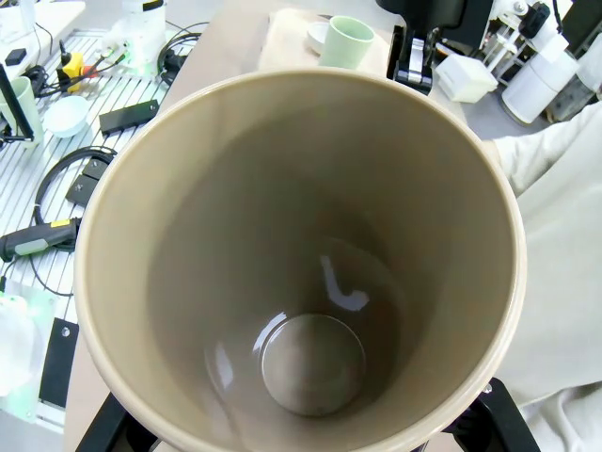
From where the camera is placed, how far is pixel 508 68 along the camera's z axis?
2.616 meters

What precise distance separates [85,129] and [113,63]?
19.7 centimetres

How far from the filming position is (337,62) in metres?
0.556

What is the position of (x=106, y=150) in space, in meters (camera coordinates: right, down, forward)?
(-0.430, -0.182, 0.638)

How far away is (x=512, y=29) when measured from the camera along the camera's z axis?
7.297 feet

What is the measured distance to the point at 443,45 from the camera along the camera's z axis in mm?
2599

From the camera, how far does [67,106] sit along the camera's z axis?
1.991 feet

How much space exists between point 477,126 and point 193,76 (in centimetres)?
237.0

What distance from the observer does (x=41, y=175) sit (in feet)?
1.887

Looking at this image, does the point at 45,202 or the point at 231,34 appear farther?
the point at 231,34

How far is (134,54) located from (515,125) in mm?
3000

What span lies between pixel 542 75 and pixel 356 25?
252.2cm

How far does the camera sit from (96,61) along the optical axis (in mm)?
679

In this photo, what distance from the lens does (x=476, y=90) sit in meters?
2.250

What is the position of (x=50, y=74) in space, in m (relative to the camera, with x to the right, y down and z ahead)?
(-0.684, -0.427, 0.658)

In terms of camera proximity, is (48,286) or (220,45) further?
(220,45)

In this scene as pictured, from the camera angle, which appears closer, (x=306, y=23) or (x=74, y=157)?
(x=74, y=157)
